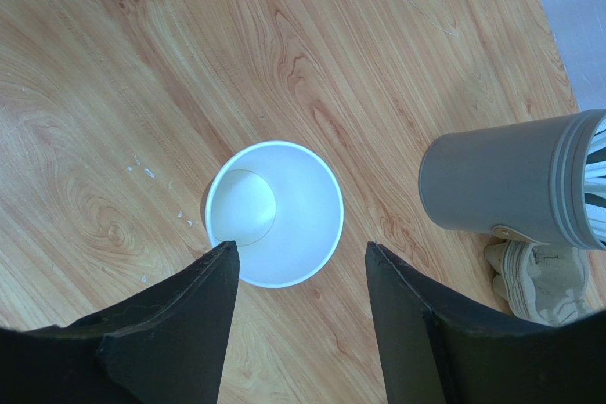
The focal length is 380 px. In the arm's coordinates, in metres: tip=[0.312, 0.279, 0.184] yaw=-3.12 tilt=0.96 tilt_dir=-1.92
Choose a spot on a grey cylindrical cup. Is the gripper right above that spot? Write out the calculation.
Grey cylindrical cup: pixel (503, 172)
Spot straight below the gripper: (209, 228)
Offset right in the image ≈ 0.214 m
Offset up in the image ≈ 0.043 m
Image right, in the arm's axes = (cos(yaw), sin(yaw)) = (cos(-3.12), sin(-3.12)) = (-1.000, -0.022)
Image up, in the arm's axes = (-sin(yaw), cos(yaw)) = (0.022, -1.000)
Move = offset right * image right + offset up * image up = 0.214 * (-1.000, -0.022) + 0.043 * (0.022, -1.000) = (-0.213, -0.048) m
Target = tip + move = (0.312, 0.279) + (-0.213, -0.048) = (0.099, 0.231) m
Distance to move = sqrt((-0.213)^2 + (-0.048)^2) = 0.218 m
Lined up (within 0.02 m)? 0.218 >= 0.02, so no
